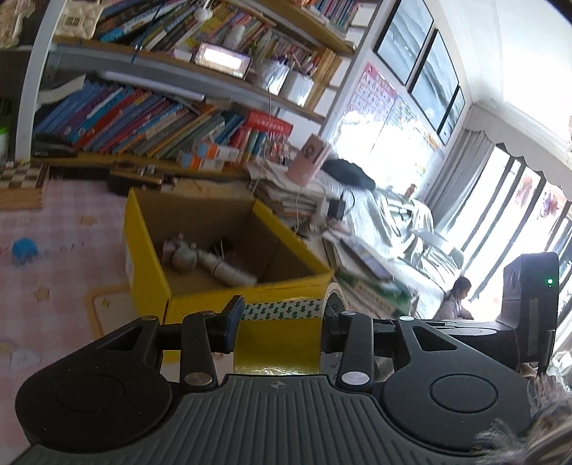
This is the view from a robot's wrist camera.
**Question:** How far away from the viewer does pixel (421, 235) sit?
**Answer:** 2157 millimetres

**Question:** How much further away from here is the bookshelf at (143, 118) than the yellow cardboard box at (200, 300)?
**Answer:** 377 millimetres

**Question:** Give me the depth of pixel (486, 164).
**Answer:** 2883 millimetres

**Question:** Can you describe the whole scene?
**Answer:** A black two-fingered gripper is held over a table with a pale checked covering, with an open yellow box just beyond it. Shelves packed with books stand behind the table, and there are bright windows and cluttered surfaces to the right. The view is tilted and distorted by the wide lens.

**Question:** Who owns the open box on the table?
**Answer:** The photo doesn't show who owns the box, so I can't tell.

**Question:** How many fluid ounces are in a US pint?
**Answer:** 16 US fluid ounces

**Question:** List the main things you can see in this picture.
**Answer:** Gripper, yellow box, table, books, shelves, windows, curtain

